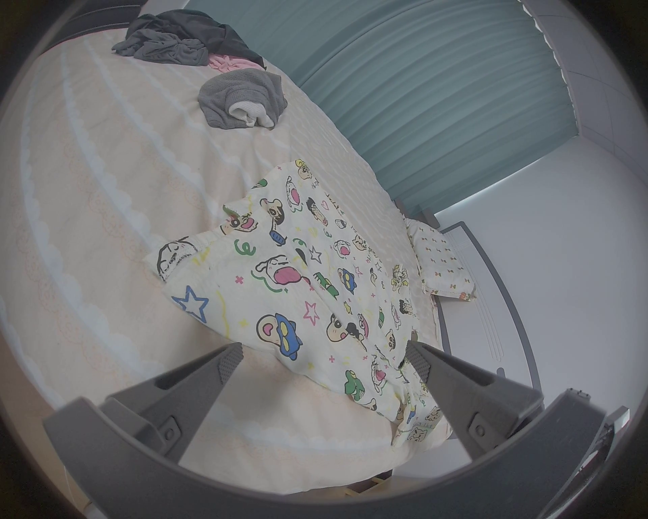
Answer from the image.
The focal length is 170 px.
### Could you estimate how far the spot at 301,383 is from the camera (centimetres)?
about 15.5 centimetres

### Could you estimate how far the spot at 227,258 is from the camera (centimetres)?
about 13.8 centimetres

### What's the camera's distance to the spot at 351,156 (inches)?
about 33.8 inches

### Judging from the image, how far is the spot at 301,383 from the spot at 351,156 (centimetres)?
about 99.6 centimetres

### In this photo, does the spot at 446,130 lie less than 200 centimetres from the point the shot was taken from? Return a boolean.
true

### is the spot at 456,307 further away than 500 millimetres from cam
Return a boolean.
true

